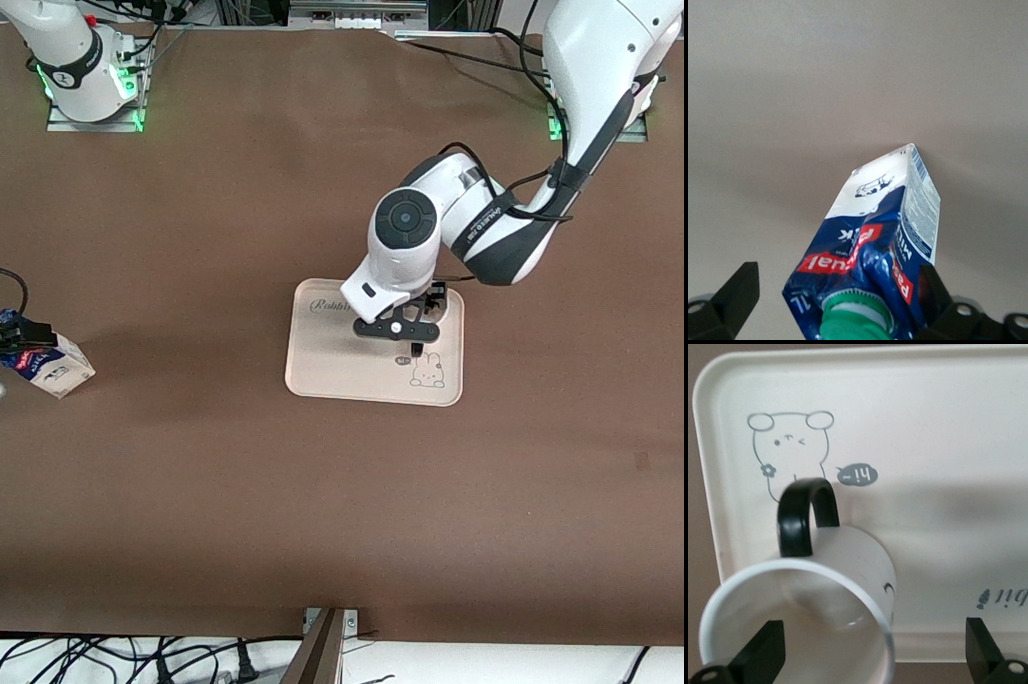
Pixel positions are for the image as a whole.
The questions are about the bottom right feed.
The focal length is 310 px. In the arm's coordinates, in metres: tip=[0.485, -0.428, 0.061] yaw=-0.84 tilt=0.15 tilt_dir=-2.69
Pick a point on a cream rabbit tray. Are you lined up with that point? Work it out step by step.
Cream rabbit tray: pixel (998, 435)
Where the gripper would land: (876, 625)
Error right in the picture ≈ 0.078 m
Error up in the picture ≈ 0.098 m
Picture right, in the arm's axes = (cos(yaw), sin(yaw)) = (cos(-0.84), sin(-0.84)) = (0.667, -0.745)
Picture up, in the arm's axes = (-sin(yaw), cos(yaw)) = (0.745, 0.667)
Move = error right × picture right + error up × picture up = 0.078 × (0.667, -0.745) + 0.098 × (0.745, 0.667) = (0.125, 0.007) m
Target = tip + move = (0.485, -0.428) + (0.125, 0.007) = (0.610, -0.421) m
Distance to move = √(0.125² + 0.007²) = 0.125 m
Lined up (within 0.02 m)? 0.125 ≥ 0.02, so no
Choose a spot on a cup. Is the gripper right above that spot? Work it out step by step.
Cup: pixel (810, 625)
Where the gripper would land: (876, 625)
Error right in the picture ≈ -0.057 m
Error up in the picture ≈ -0.036 m
Picture right, in the arm's axes = (cos(yaw), sin(yaw)) = (cos(-0.84), sin(-0.84)) = (0.667, -0.745)
Picture up, in the arm's axes = (-sin(yaw), cos(yaw)) = (0.745, 0.667)
Move = error right × picture right + error up × picture up = -0.057 × (0.667, -0.745) + (-0.036) × (0.745, 0.667) = (-0.065, 0.018) m
Target = tip + move = (0.485, -0.428) + (-0.065, 0.018) = (0.420, -0.410) m
Distance to move = √((-0.065)² + 0.018²) = 0.067 m
Lined up (within 0.02 m)? 0.067 ≥ 0.02, so no
